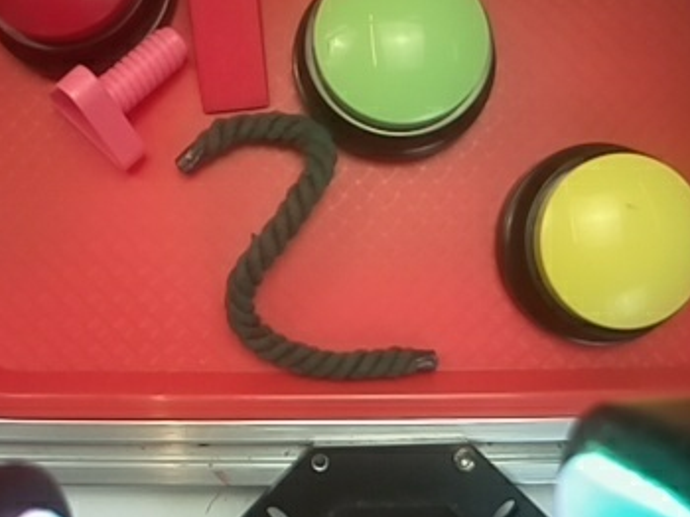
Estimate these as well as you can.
I'd like the distance from the camera to the spot at pixel x=200, y=176. Answer in centimetres.

28.3

Point to a red block.

x=231, y=36

Give me the depth of the pale green button. Answer in centimetres.

25.4

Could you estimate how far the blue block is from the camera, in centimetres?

Not in the image

From the camera, how far is the spot at pixel x=338, y=269, in centimetres?

28.2

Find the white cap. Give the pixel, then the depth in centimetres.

No white cap in view

